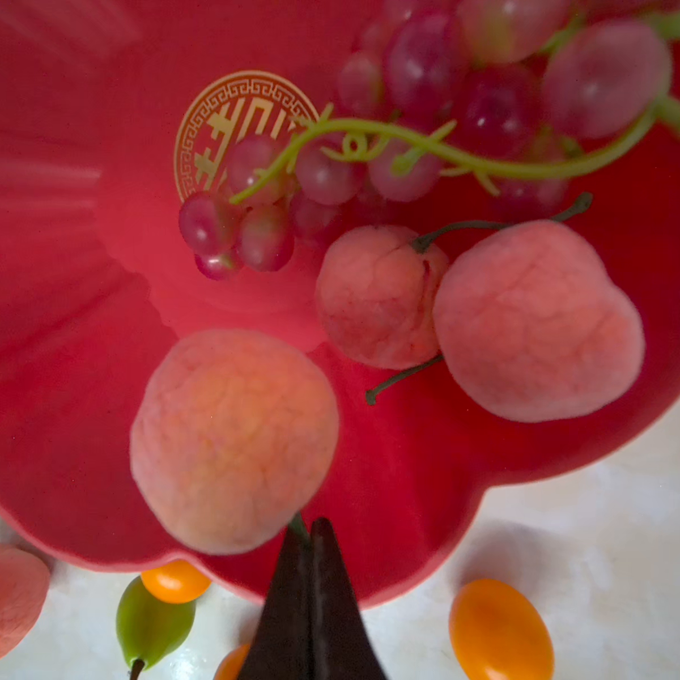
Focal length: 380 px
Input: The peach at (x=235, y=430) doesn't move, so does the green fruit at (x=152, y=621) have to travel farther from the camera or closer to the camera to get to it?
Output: closer
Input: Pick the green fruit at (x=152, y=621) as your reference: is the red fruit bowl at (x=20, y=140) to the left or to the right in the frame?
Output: left
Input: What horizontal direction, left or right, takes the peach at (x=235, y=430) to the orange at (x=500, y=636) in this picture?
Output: right
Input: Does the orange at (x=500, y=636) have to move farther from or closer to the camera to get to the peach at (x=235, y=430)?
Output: closer
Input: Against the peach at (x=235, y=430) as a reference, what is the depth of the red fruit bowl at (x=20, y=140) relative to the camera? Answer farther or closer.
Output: farther
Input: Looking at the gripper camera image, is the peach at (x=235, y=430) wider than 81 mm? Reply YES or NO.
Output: NO
